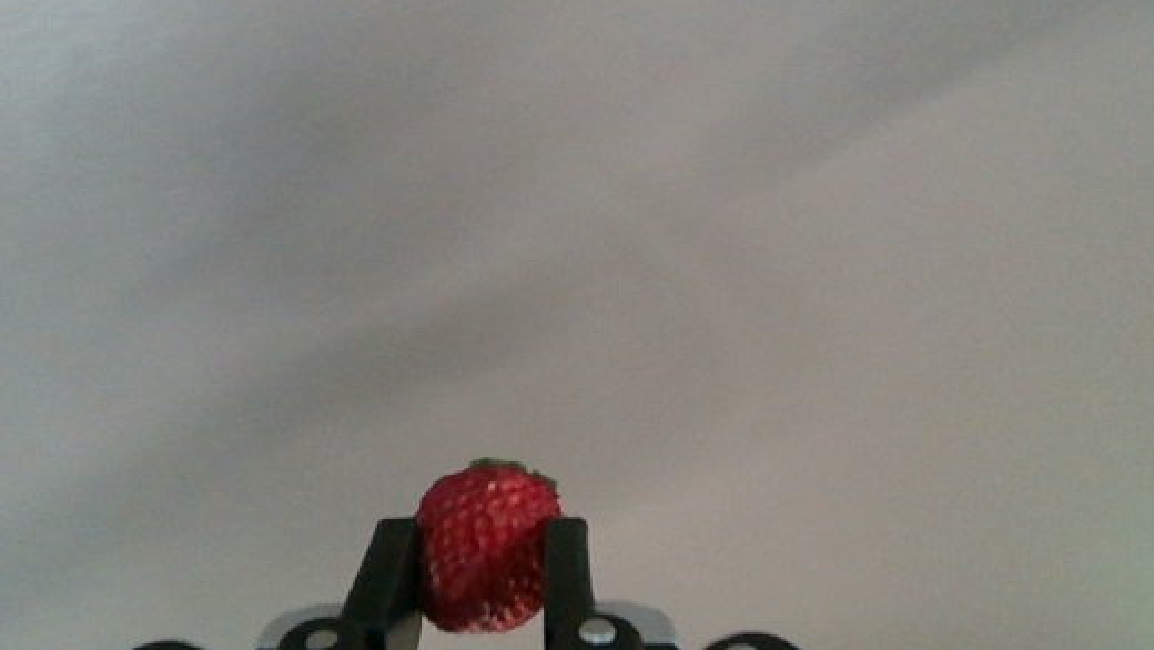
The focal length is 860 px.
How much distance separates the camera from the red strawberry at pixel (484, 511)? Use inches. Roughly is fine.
6 in
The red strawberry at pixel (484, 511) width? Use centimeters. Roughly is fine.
2 cm
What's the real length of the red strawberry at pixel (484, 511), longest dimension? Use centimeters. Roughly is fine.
3 cm
